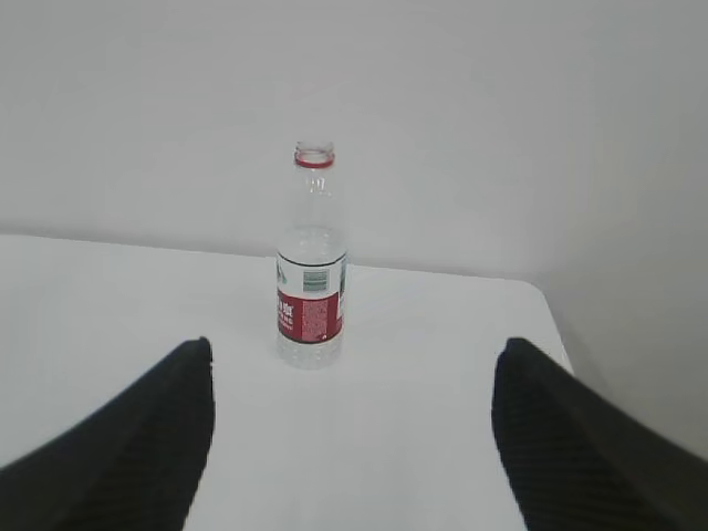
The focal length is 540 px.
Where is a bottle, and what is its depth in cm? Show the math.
Position in the image: (311, 257)
Edges: (278, 254), (345, 256)
Span in pixels = sqrt((345 - 278)^2 + (256 - 254)^2) = 67 px
Real span ≈ 5.6 cm
Depth = focal length * real span / span in pixels = 540 * 5.6 / 67 = 45.1 cm
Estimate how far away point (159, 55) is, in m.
0.571
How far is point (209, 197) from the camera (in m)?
0.661
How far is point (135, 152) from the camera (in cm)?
63.4
